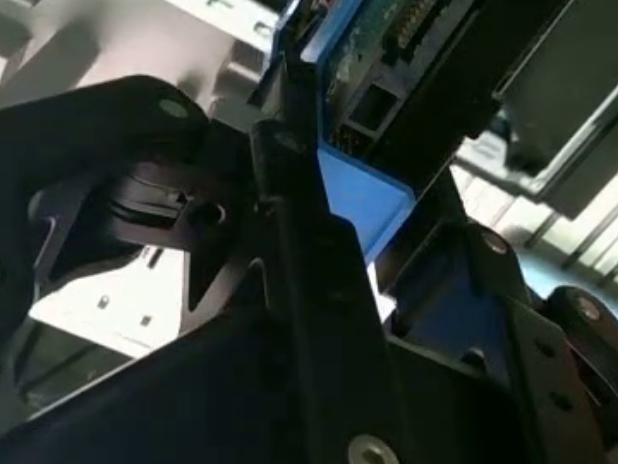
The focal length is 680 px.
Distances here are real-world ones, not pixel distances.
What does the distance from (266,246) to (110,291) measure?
52.9 cm

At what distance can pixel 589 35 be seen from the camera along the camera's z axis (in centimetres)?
35.6

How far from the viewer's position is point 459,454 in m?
0.080

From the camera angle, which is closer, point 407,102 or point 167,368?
point 167,368

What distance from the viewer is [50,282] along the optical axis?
9.7 centimetres

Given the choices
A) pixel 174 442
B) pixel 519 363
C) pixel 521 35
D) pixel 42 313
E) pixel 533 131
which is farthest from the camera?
pixel 42 313

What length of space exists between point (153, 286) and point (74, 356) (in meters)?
1.177

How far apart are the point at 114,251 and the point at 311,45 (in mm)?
77

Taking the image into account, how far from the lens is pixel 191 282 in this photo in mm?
110

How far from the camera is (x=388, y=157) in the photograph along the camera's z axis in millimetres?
130

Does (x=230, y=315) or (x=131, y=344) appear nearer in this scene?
(x=230, y=315)

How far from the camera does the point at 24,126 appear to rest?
0.293 ft

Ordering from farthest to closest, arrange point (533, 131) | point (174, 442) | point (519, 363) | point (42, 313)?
point (42, 313) → point (533, 131) → point (519, 363) → point (174, 442)

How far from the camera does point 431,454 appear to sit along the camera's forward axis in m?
0.078

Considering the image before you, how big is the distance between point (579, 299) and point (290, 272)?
0.063 m

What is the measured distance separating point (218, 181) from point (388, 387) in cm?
4.7

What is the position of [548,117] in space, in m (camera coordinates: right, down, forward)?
(0.123, -0.059, 0.345)

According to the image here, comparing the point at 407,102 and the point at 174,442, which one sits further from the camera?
the point at 407,102

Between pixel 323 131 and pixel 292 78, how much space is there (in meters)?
0.014

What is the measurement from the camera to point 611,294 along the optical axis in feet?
1.907

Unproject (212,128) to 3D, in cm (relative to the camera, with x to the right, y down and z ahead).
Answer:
(-1.6, -1.7, 11.3)

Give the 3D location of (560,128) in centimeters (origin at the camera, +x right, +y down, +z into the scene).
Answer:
(12.2, -5.0, 32.6)

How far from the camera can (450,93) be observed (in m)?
0.122
